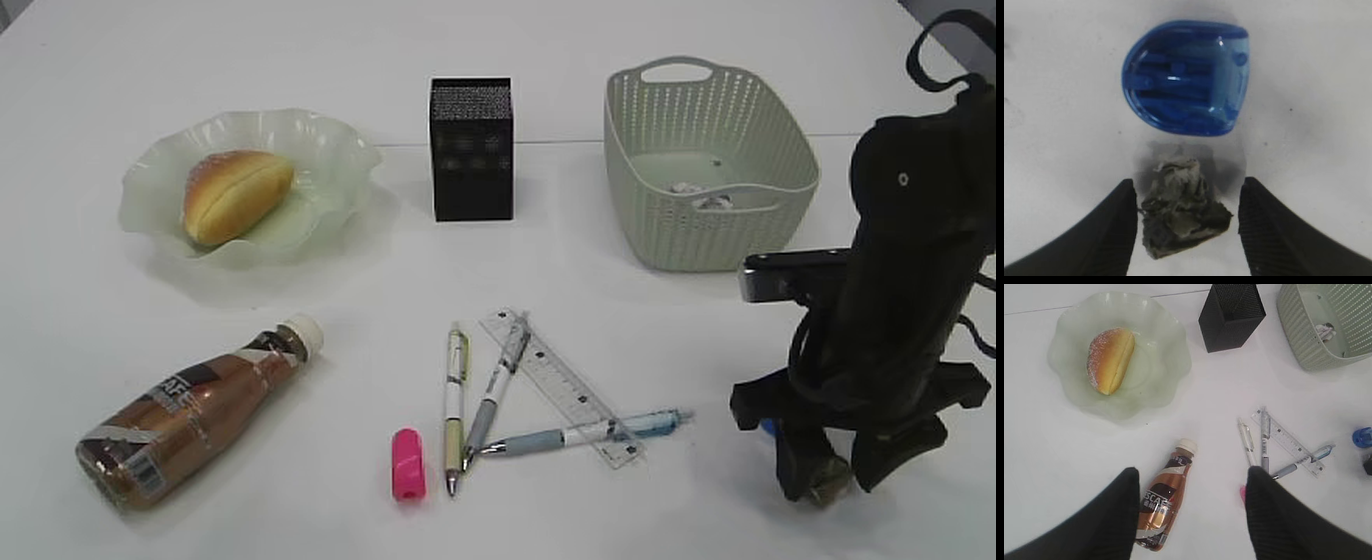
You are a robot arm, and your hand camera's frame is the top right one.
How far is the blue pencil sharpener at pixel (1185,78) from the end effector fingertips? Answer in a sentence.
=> The separation between the fingertips and the blue pencil sharpener at pixel (1185,78) measures 5.1 cm.
